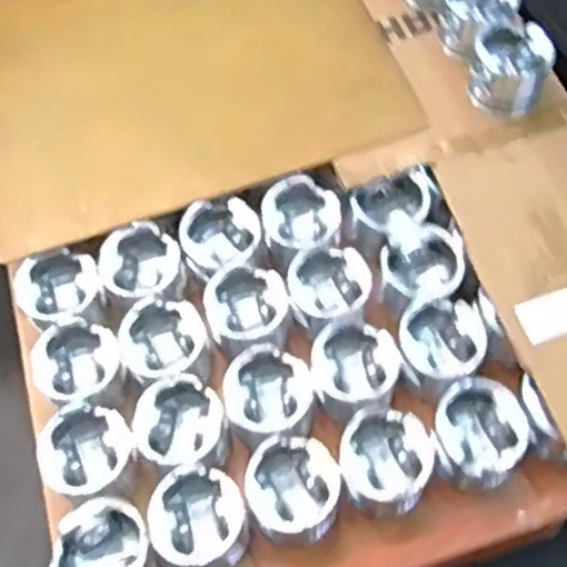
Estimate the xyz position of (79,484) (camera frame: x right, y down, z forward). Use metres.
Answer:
(-0.253, 0.249, 1.051)

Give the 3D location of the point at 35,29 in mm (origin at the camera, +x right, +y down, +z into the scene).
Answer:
(-408, -417, 1361)

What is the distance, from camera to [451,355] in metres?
1.13

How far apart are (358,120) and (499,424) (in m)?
0.52

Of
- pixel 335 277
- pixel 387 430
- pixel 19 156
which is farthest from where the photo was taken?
pixel 19 156

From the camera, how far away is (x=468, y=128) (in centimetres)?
126.0

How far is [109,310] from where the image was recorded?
118.4cm

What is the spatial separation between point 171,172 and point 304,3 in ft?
1.18

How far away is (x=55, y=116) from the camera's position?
132.7 cm

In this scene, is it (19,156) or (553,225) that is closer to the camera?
(553,225)

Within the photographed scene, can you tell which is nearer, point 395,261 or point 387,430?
point 387,430

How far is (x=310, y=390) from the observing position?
1.08m

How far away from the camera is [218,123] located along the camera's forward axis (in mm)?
1332

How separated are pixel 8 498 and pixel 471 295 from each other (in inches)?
34.18

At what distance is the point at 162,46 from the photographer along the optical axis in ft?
4.49

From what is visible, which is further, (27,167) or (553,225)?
(27,167)

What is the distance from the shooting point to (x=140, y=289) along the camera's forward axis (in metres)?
1.18

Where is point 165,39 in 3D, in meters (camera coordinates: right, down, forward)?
(-0.197, -0.405, 1.371)

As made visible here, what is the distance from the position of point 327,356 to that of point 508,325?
245 mm

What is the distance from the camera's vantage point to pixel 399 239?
1.17 m

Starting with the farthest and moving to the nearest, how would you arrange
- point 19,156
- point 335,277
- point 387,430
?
1. point 19,156
2. point 335,277
3. point 387,430

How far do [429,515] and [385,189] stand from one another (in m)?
0.46

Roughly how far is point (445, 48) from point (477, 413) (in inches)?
23.51
